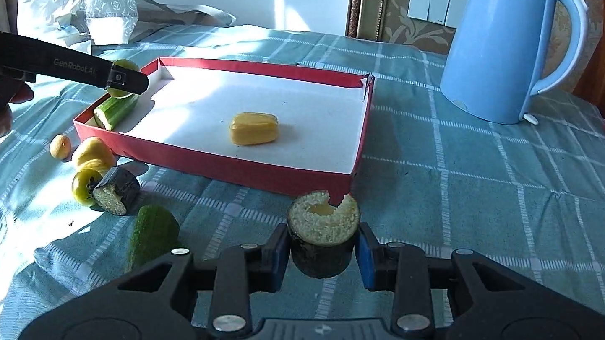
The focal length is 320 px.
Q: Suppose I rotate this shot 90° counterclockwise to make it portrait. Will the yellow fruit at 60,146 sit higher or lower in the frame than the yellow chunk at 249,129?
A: lower
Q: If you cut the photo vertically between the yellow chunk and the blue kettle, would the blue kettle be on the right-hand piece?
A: yes
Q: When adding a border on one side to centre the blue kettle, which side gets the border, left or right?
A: right
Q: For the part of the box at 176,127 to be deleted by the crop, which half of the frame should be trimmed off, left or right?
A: left
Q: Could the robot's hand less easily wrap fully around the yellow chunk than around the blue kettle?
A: no
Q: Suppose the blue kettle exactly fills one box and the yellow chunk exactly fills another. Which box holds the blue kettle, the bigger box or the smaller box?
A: the bigger box
